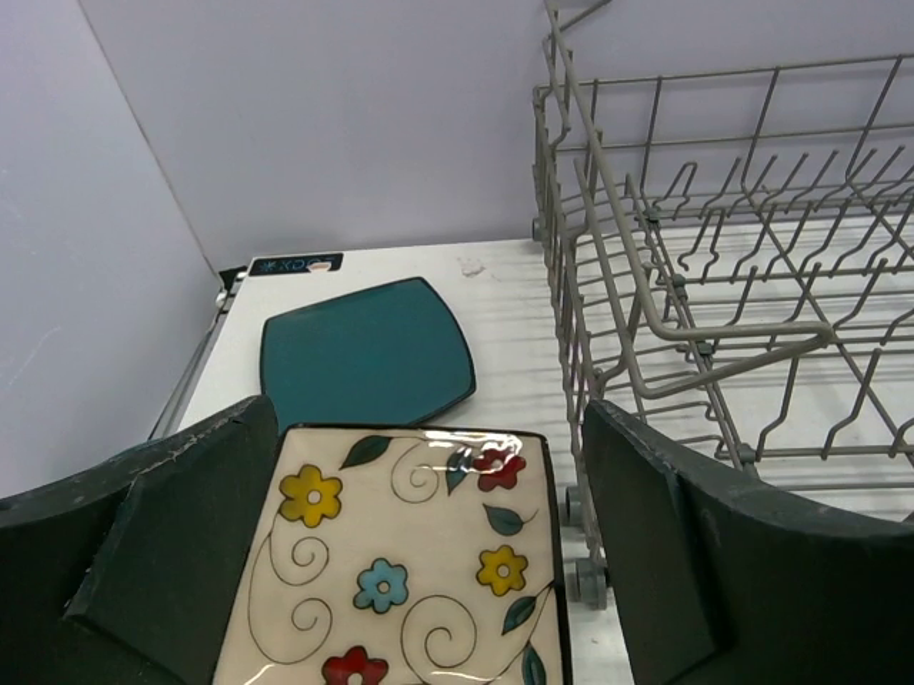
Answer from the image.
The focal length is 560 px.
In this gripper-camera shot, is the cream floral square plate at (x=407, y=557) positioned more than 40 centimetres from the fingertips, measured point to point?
No.
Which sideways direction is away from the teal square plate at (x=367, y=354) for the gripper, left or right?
Right.
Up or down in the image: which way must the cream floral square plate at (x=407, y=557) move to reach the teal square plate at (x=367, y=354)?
Up.
